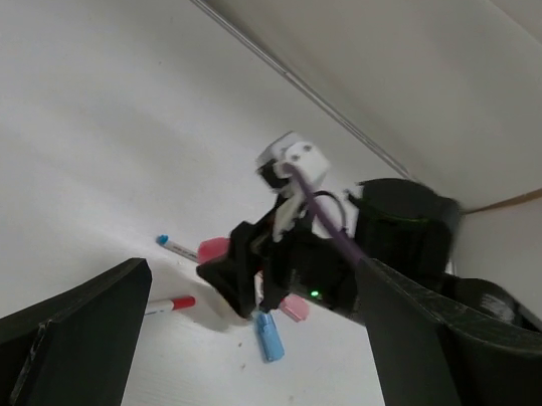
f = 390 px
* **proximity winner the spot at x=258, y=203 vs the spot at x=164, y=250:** The spot at x=164, y=250
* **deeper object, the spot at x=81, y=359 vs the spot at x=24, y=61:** The spot at x=24, y=61
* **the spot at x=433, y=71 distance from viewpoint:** 28 inches
